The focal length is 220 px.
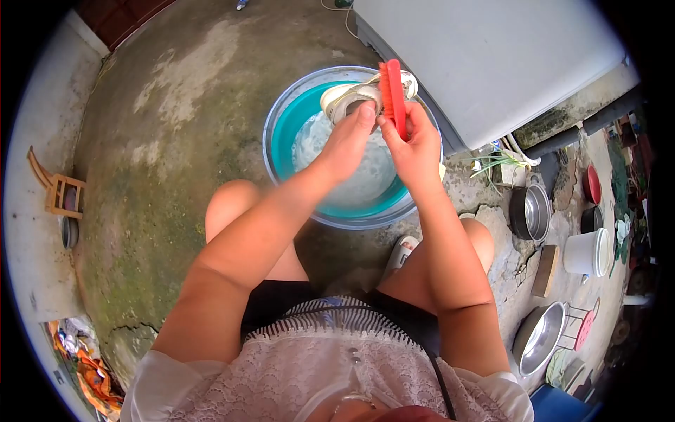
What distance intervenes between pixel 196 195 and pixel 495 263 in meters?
1.400

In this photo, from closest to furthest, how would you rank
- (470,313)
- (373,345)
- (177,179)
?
(373,345) < (470,313) < (177,179)

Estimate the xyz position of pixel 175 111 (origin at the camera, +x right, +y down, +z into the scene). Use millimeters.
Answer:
(-850, -524, 842)

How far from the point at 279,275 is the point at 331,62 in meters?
0.998

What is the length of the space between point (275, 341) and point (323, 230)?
61.7cm

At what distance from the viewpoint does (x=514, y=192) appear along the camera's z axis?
0.885 m

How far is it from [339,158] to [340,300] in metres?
0.285

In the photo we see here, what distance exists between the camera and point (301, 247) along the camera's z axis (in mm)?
823

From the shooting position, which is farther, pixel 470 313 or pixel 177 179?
pixel 177 179

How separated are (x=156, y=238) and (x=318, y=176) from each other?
959 millimetres

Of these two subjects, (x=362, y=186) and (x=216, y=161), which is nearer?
(x=362, y=186)

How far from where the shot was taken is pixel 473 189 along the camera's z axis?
2.765 ft

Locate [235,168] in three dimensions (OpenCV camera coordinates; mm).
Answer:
(-396, -164, 800)

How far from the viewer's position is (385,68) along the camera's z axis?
0.667 ft

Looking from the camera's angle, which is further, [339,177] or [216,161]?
[216,161]

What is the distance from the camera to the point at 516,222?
822mm

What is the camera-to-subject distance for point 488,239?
332 mm

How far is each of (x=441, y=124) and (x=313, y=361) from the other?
2.799 ft

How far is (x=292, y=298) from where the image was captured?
2.470ft

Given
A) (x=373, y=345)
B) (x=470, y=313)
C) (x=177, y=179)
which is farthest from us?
(x=177, y=179)

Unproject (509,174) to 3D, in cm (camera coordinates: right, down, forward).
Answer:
(84.5, -16.5, 78.0)

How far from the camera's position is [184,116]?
84.3cm

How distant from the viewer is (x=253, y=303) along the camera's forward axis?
71.1 centimetres
